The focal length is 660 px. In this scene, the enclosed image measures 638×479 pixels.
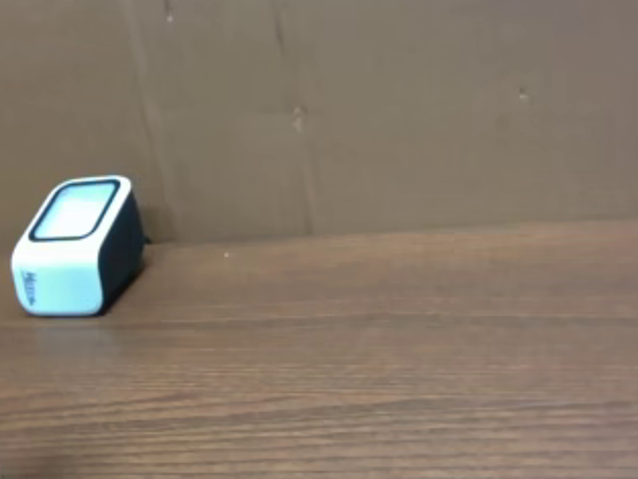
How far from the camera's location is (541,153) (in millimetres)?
590

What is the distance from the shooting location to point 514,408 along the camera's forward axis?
38.6 centimetres

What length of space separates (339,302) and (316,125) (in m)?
0.18

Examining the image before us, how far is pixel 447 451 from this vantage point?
1.182ft

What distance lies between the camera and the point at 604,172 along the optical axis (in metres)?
0.59

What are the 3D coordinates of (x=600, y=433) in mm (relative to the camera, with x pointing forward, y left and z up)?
(359, -148, -103)

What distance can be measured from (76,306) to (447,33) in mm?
389

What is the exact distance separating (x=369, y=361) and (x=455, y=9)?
298mm

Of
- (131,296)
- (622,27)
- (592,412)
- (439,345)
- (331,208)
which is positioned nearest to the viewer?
(592,412)

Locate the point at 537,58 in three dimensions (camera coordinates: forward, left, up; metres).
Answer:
(0.559, -0.174, 0.145)

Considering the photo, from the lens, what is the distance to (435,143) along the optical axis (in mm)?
602

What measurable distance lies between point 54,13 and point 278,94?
0.23 metres

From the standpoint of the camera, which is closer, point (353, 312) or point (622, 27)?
point (353, 312)

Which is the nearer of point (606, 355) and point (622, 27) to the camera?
point (606, 355)

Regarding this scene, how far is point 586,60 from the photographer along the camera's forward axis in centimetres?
55.4

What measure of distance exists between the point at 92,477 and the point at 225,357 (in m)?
0.13

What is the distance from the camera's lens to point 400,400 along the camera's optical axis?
40.4cm

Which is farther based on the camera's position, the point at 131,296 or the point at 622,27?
the point at 131,296

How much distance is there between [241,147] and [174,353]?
9.17 inches

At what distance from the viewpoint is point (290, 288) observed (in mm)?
561

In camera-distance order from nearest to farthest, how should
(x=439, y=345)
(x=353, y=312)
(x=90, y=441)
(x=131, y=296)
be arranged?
(x=90, y=441) < (x=439, y=345) < (x=353, y=312) < (x=131, y=296)

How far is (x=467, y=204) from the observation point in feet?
2.04

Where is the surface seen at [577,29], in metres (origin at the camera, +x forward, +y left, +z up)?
(0.545, -0.200, 0.163)
